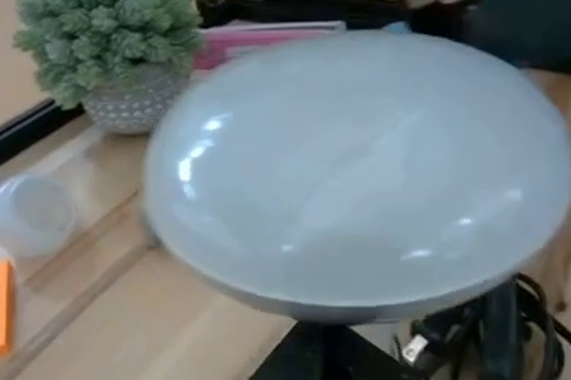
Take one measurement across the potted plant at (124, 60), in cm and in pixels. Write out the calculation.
Actual span ≈ 12.2 cm
Edge pixels: (34, 60), (192, 60)
Span in the image = 192 - 34 = 158 px
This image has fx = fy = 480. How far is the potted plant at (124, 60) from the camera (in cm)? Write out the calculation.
Depth = focal length · actual span / span in the image = 480 · 12.2 / 158 = 37.1 cm
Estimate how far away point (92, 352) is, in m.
0.276
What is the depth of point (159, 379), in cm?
26.1
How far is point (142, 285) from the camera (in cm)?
30.9
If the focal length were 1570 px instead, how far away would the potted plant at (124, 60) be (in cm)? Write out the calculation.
Depth = focal length · actual span / span in the image = 1570 · 12.2 / 158 = 121.2 cm
